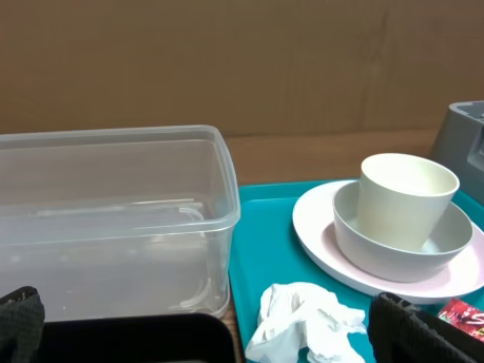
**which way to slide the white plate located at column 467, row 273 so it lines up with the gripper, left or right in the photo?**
left

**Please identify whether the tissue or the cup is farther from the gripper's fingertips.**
the cup

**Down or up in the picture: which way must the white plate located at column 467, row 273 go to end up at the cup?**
up

